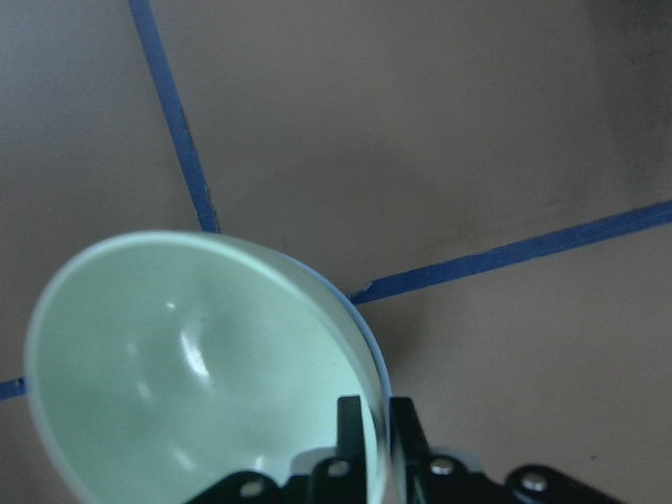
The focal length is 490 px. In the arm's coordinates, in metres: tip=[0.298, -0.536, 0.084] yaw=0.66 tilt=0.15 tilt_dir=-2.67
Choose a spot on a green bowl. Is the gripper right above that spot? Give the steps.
Green bowl: at (192, 357)
Going straight down, the gripper lands at: (384, 368)
Offset right in the picture ≈ -0.072 m
Offset up in the picture ≈ 0.015 m
Picture right, in the arm's axes = (cos(yaw), sin(yaw)) = (cos(0.66), sin(0.66)) = (0.790, 0.613)
Picture up, in the arm's axes = (-sin(yaw), cos(yaw)) = (-0.613, 0.790)
Move = offset right · picture right + offset up · picture up = -0.072 · (0.790, 0.613) + 0.015 · (-0.613, 0.790) = (-0.066, -0.032) m
Target = tip + move = (0.298, -0.536) + (-0.066, -0.032) = (0.232, -0.568) m
Length of the move = √((-0.066)² + (-0.032)²) = 0.073 m
Lined up (within 0.02 m)? 0.073 ≥ 0.02, so no
